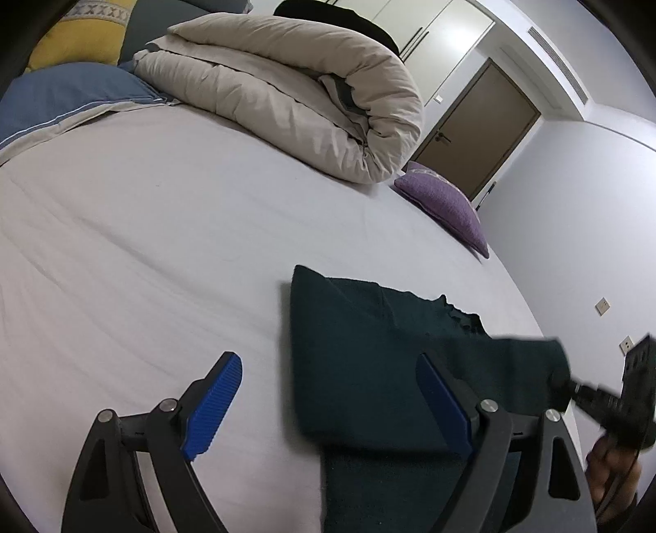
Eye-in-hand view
I'd like the distance from the camera to the spot at <128, 209>. Report lengths in cm. A rough figure will do. Leave out the unit.
Answer: 19
I'd like the distance from the camera to the spot at <261, 218>. Report lengths in cm. A rough figure will do. Leave out the unit.
Answer: 29
I'd like the distance from the camera to the spot at <435, 235>. Report lengths in cm. A rough figure will do. Leave out the unit.
Answer: 66
